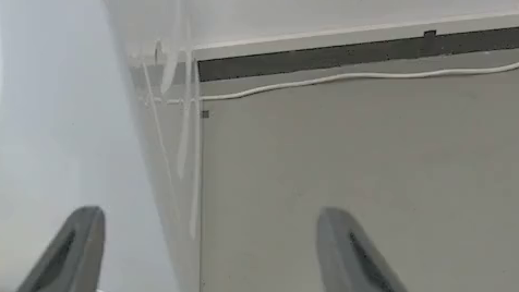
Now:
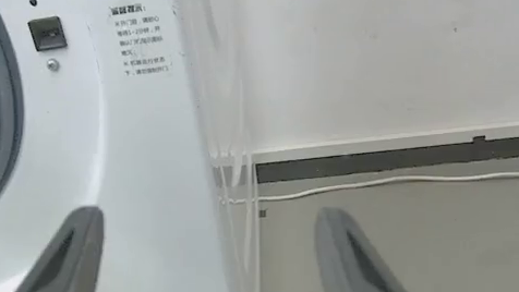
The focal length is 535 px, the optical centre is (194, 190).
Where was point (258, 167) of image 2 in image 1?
[200, 64]
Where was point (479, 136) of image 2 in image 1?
[429, 31]
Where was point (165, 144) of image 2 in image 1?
[70, 39]
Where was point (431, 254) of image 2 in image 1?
[373, 155]
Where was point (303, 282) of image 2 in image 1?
[244, 186]
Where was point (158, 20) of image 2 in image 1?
out of view
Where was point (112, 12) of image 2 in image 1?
out of view
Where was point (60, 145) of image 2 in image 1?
out of view
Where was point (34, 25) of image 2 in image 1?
out of view
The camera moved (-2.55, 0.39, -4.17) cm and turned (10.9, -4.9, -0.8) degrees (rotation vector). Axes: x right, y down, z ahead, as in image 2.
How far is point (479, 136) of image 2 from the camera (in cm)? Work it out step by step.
Same point in image 1: (429, 31)
Lens distortion: small
Corrected for the turn = (429, 31) rotated by (-10.9, 4.9, 0.8) degrees = (477, 136)
Disparity in x = 477 - 479 = -2 px, too small to triangulate
Estimated depth: about 92.1 cm
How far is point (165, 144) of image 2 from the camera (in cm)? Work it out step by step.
Same point in image 1: (70, 39)
Lens distortion: small
Corrected for the turn = (70, 39) rotated by (-10.9, 4.9, 0.8) degrees = (122, 145)
Disparity in x = 122 - 165 = -43 px
Pixels from centre = 122 - 194 = -72 px
Depth = (focal length * move right - pixels from centre * move ahead) / disparity = (535 * (-2.55) - (-72) * (-4.17)) / (-43) = (-1364.25 - 300.24) / (-43) = -1664.49 / (-43) = 38.7 cm
